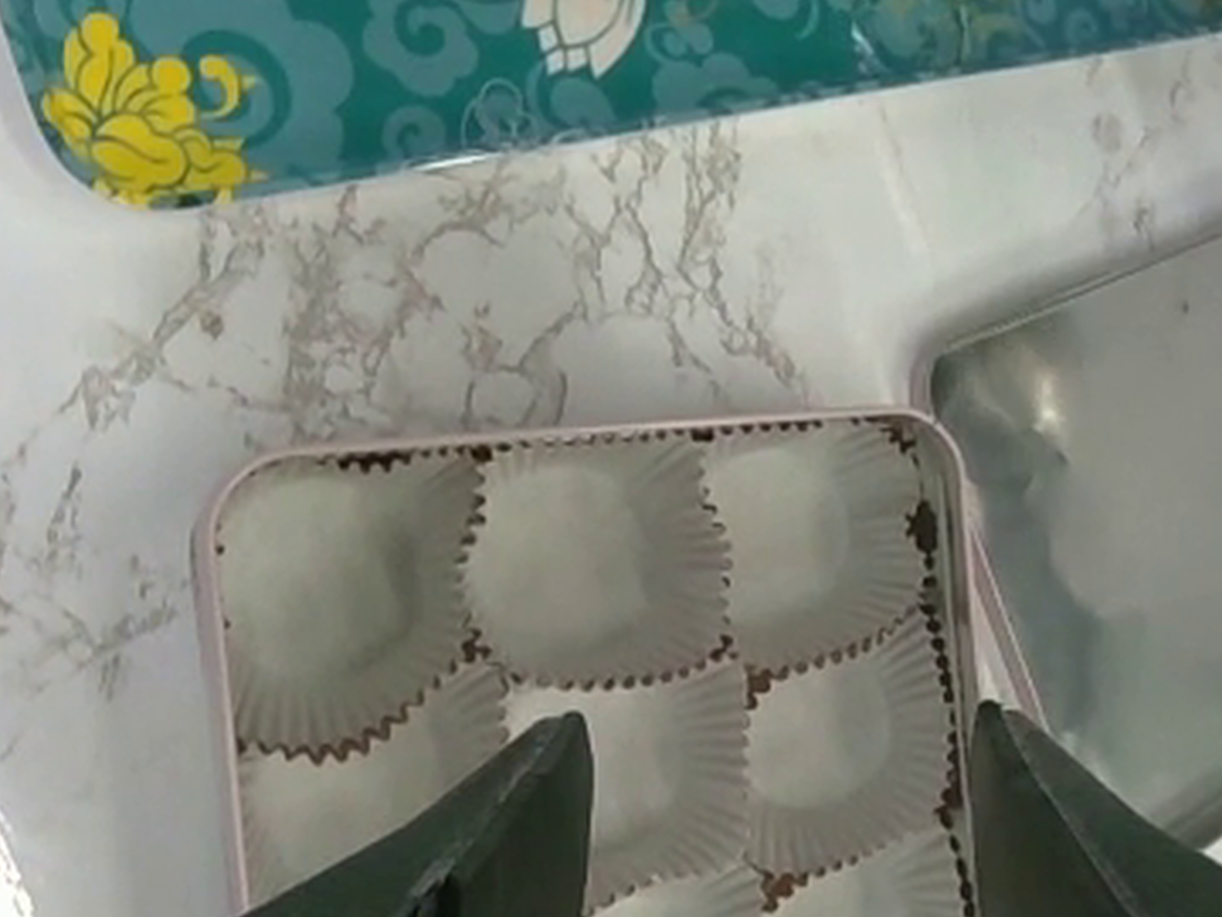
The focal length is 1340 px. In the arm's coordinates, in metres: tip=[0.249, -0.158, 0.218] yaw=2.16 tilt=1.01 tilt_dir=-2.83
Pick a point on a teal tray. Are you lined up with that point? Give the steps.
Teal tray: pixel (246, 8)
Going straight down, the gripper lands at: (473, 708)
Error right in the picture ~ -0.054 m
Error up in the picture ~ 0.169 m
Picture right, in the arm's axes = (cos(yaw), sin(yaw)) = (cos(2.16), sin(2.16)) = (-0.556, 0.831)
Picture up, in the arm's axes = (-sin(yaw), cos(yaw)) = (-0.831, -0.556)
Move = error right * picture right + error up * picture up = -0.054 * (-0.556, 0.831) + 0.169 * (-0.831, -0.556) = (-0.110, -0.139) m
Goal = tip + move = (0.249, -0.158) + (-0.110, -0.139) = (0.139, -0.297) m
Distance to move = sqrt((-0.110)**2 + (-0.139)**2) = 0.177 m
Lined up (within 0.02 m)? 0.177 >= 0.02, so no
